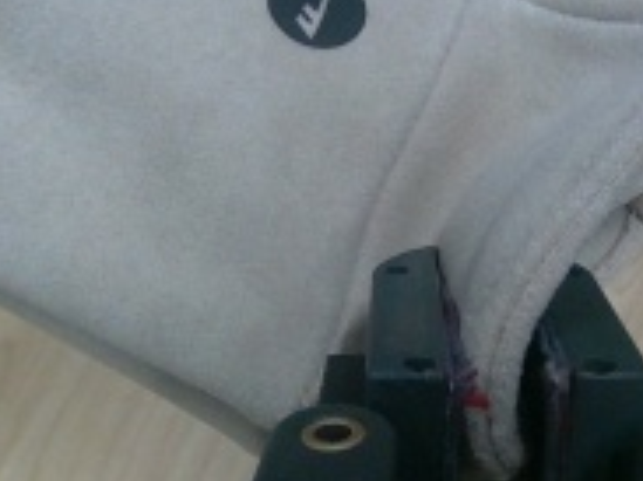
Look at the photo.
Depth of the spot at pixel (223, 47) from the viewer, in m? ~0.142 m
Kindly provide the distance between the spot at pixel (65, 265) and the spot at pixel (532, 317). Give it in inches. ~3.2 in
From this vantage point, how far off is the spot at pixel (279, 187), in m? ~0.132 m
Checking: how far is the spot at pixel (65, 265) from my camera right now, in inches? ~5.2 in
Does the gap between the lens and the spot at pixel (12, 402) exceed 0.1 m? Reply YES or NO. YES
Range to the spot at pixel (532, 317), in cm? ~8.7 cm
